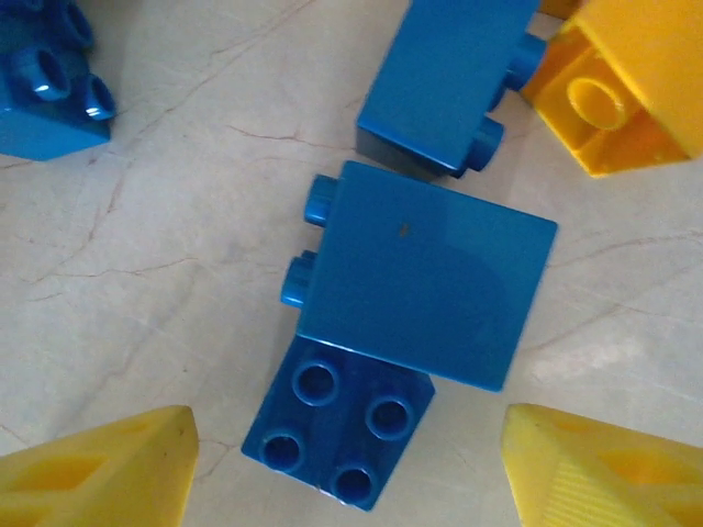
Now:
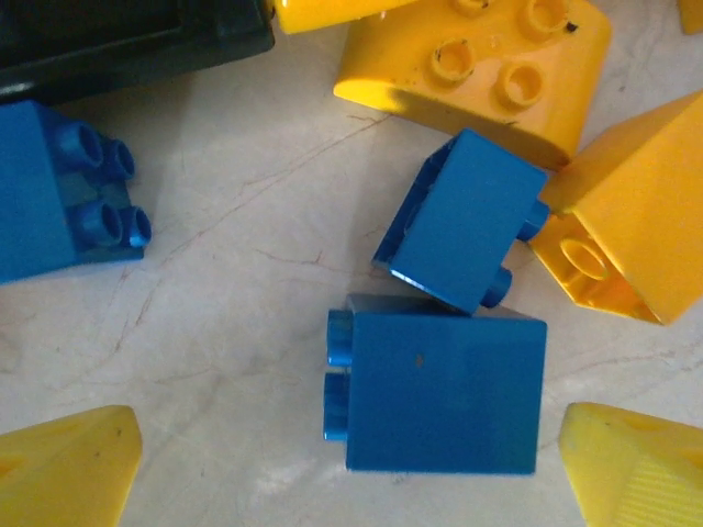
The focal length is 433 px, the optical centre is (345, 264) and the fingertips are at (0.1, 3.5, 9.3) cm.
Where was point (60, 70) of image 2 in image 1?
out of view
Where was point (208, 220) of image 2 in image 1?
[176, 95]
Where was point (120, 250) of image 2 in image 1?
[74, 116]
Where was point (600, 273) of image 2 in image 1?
[618, 120]
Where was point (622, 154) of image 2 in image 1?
out of view
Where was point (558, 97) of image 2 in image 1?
out of view
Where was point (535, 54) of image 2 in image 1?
out of view
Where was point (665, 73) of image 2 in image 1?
out of view
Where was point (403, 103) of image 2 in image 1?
out of view
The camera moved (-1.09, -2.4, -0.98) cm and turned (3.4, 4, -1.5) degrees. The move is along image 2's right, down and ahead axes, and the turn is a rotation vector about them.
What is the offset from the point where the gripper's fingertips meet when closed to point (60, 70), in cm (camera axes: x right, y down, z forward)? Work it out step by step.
Match in image 1: out of view, so can't triangulate
Depth by eye ≈ 7.7 cm
Right of the camera = (x - centre x) × depth / focal length = (60 - 345) × 7.7 / 433 = -5.1 cm
Down from the camera = (y - centre y) × depth / focal length = (70 - 264) × 7.7 / 433 = -3.4 cm
Offset = (right, down, depth) - fingertips = (-5.1, -3.4, 7.7) - (0.1, 3.5, 9.3) = (-5.2, -6.9, -1.6) cm
If I closed now, would that point be between the fingertips? no
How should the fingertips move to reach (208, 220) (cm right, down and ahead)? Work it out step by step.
Match in image 1: (176, 95)
Lens distortion: small
Corrected for the turn = (176, 95) rotated by (-3.4, -4, 1.5) degrees = (149, 115)
Parallax in y = 115 - 220 = -105 px
Pixels from centre = 115 - 264 = -149 px
Depth = (focal length × move down - pixels from centre × move ahead) / parallax = (433 × (-2.4) - (-149) × (-0.98)) / (-105) = (-1039.2 - 146.02) / (-105) = -1185.22 / (-105) = 11.3 cm
Right of the camera = (x - centre x) × depth / focal length = (208 - 345) × 11.3 / 433 = -3.6 cm
Down from the camera = (y - centre y) × depth / focal length = (220 - 264) × 11.3 / 433 = -1.1 cm
Offset = (right, down, depth) - fingertips = (-3.6, -1.1, 11.3) - (0.1, 3.5, 9.3) = (-3.7, -4.6, 2.0) cm
If I closed now, would that point be between the fingertips? no
